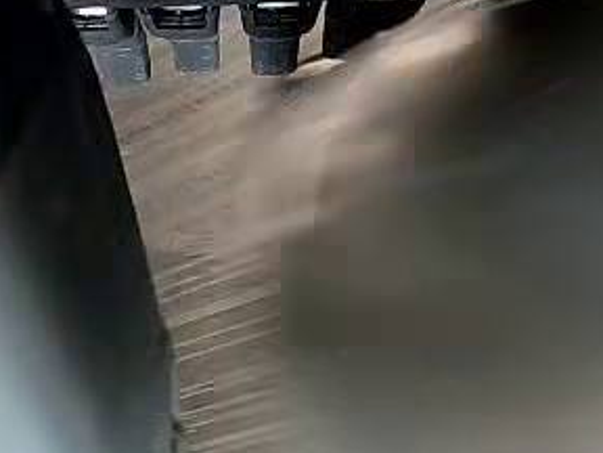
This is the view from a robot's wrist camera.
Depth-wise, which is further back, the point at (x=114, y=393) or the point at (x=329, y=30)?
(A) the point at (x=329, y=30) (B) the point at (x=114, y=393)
(A) the point at (x=329, y=30)
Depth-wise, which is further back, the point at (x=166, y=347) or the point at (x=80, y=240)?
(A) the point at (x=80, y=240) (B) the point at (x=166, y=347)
(B) the point at (x=166, y=347)
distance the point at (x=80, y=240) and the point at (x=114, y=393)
14 millimeters
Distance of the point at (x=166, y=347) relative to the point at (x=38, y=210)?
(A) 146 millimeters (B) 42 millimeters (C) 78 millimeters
(B) 42 millimeters
